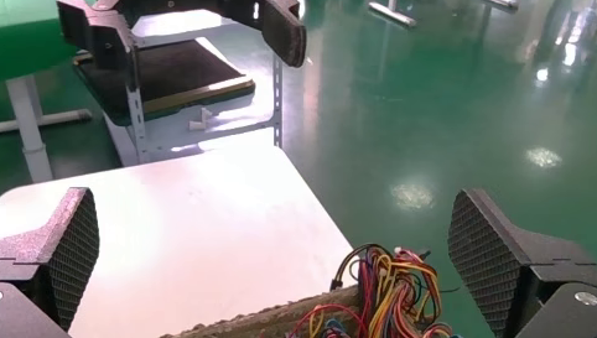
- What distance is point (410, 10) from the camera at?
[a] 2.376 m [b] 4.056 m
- b
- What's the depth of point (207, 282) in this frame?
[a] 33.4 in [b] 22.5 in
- a
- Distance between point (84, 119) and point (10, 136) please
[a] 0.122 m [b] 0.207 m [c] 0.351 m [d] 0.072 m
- c
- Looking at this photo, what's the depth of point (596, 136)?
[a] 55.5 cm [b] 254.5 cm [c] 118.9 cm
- b
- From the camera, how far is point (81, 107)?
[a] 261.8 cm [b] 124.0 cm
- a
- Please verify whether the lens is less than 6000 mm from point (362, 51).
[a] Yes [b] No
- a
